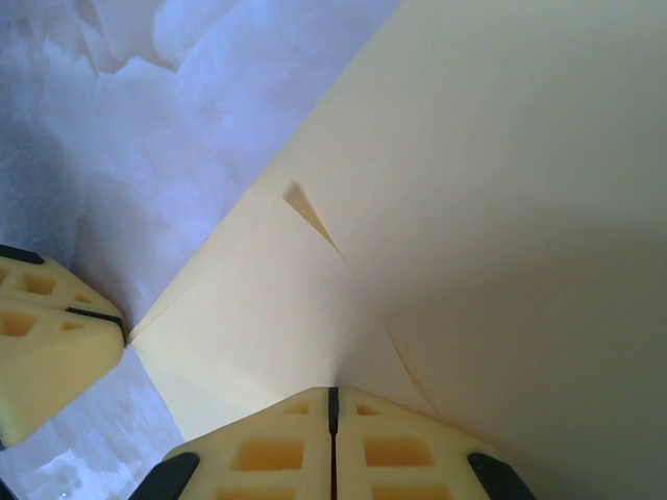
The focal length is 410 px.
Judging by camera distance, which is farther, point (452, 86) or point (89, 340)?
point (89, 340)

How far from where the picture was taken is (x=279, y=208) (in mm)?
90

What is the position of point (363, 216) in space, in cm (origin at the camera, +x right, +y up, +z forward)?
(0.6, 0.7, 7.9)

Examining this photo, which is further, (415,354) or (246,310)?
(246,310)

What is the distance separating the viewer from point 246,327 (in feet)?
0.346

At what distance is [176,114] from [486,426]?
3.87 inches

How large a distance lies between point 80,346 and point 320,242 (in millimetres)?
86

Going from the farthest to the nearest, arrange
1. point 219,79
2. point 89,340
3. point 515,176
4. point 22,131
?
1. point 22,131
2. point 89,340
3. point 219,79
4. point 515,176

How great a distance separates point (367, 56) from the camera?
7.1cm

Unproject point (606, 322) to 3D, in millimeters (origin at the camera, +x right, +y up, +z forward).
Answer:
(41, -10, 61)

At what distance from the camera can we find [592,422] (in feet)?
0.214

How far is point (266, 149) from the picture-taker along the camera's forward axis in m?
0.088

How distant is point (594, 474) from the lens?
6.7 centimetres

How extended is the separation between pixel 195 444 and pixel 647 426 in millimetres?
71

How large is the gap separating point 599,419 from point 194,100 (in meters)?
0.103

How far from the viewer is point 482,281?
70 millimetres

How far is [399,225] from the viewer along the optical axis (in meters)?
0.076

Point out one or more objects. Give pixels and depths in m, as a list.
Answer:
- sheet (500, 208): 0.065 m
